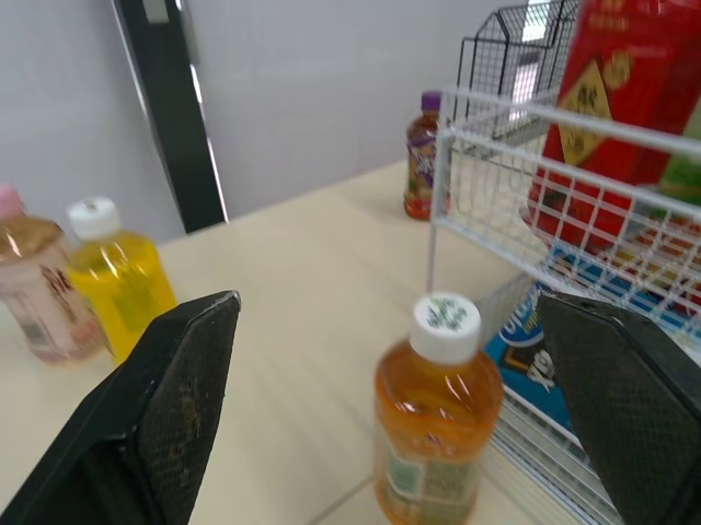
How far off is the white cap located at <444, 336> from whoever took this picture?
about 18.4 cm

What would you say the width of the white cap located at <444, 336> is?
about 2.9 cm

